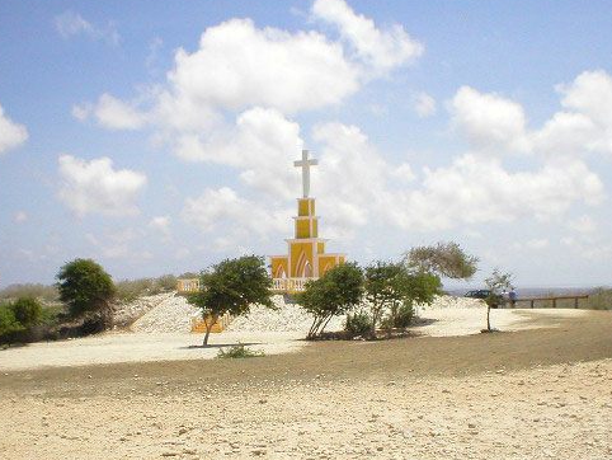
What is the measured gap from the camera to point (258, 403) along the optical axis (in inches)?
456

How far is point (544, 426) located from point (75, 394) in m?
9.57

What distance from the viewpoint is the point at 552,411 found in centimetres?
979

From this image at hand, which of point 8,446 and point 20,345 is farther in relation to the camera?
point 20,345

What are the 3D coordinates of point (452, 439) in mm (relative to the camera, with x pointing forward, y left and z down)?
(8357, -1937, 2763)

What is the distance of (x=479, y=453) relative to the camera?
7.64m

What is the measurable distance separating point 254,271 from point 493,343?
39.4 feet

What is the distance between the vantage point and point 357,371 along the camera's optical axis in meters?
15.4

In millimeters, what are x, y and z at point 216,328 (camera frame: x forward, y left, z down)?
(34660, 4885, 5387)

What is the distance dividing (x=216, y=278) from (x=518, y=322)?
47.6 ft

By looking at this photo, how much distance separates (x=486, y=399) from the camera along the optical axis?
11.1 m

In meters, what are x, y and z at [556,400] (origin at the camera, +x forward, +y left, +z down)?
(10.61, -4.20, 2.86)

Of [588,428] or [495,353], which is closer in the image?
[588,428]

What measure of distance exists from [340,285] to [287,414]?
1805 centimetres

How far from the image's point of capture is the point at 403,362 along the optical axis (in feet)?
54.8

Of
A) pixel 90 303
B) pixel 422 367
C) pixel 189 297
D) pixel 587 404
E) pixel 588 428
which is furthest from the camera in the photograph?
pixel 90 303

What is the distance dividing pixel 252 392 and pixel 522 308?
32.2 metres

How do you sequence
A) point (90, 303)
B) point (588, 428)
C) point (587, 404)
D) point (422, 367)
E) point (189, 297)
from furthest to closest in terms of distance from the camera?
point (90, 303)
point (189, 297)
point (422, 367)
point (587, 404)
point (588, 428)

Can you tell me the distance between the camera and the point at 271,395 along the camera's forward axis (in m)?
12.4

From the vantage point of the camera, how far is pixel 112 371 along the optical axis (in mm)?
17752

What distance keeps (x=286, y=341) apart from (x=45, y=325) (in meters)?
17.9

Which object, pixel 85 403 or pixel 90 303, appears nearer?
pixel 85 403

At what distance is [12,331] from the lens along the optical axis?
1306 inches
